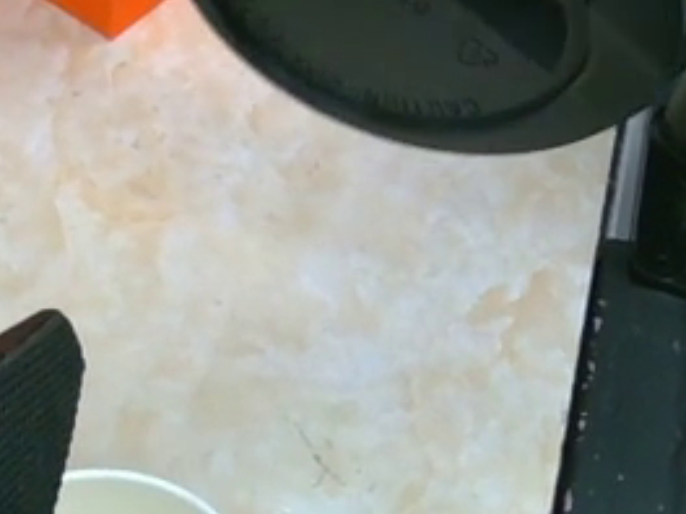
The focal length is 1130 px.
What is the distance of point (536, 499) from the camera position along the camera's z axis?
0.458m

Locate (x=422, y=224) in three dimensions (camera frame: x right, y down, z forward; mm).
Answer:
(38, -16, 529)

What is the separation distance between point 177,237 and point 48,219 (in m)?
0.056

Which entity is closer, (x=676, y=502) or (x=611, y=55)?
(x=611, y=55)

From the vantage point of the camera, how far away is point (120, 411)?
0.451 m

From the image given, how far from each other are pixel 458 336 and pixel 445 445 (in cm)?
5.4

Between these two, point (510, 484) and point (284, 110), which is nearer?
point (510, 484)

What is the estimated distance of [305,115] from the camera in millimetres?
556

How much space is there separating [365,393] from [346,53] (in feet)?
1.026

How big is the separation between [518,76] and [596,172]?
0.415 meters

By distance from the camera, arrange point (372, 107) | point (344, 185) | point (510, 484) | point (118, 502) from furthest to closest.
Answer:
point (344, 185), point (510, 484), point (118, 502), point (372, 107)

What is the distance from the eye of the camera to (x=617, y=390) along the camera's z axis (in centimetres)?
49.1

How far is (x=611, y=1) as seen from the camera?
14.7 cm

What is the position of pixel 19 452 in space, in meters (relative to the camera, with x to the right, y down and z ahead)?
(-0.036, 0.022, 0.129)

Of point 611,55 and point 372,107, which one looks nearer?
point 611,55

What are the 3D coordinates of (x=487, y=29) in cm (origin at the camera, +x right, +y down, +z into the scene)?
(2.1, -3.3, 16.0)

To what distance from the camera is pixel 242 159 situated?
1.750 ft

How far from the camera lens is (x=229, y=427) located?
0.454 meters

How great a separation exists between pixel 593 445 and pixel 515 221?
118 millimetres

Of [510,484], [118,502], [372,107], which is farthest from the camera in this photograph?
[510,484]

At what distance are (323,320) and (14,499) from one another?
0.364 m

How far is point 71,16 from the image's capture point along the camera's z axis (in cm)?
56.9

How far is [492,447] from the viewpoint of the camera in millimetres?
468
